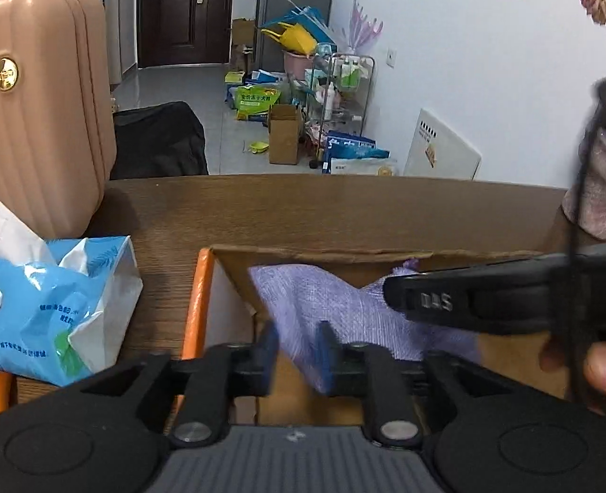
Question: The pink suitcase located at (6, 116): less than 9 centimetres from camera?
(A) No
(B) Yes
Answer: A

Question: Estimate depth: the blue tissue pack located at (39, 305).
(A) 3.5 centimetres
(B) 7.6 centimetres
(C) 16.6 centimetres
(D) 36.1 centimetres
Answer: C

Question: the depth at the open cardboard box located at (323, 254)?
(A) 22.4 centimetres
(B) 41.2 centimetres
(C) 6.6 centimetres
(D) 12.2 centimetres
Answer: A

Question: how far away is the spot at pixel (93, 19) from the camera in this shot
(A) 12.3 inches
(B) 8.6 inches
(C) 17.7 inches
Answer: B

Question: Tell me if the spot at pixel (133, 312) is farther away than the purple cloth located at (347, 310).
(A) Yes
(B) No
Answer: A

